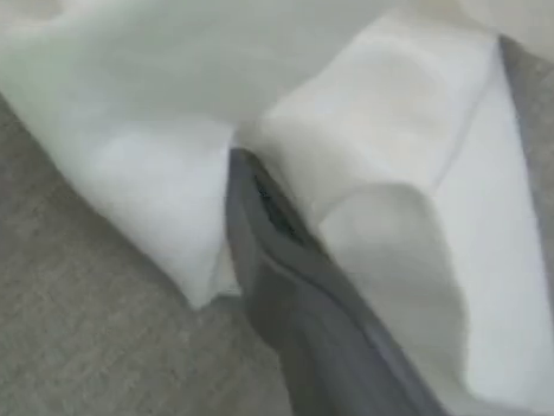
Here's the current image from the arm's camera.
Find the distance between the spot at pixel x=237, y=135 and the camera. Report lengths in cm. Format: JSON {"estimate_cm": 10.3}
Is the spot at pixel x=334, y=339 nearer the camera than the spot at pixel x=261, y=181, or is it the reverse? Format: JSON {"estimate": "spot at pixel x=334, y=339"}
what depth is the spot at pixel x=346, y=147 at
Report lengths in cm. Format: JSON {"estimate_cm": 10.2}
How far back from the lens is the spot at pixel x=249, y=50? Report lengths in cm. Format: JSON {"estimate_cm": 9.0}
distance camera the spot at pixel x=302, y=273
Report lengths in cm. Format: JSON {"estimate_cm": 8.7}
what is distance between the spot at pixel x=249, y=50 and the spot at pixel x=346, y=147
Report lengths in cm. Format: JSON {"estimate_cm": 2.3}
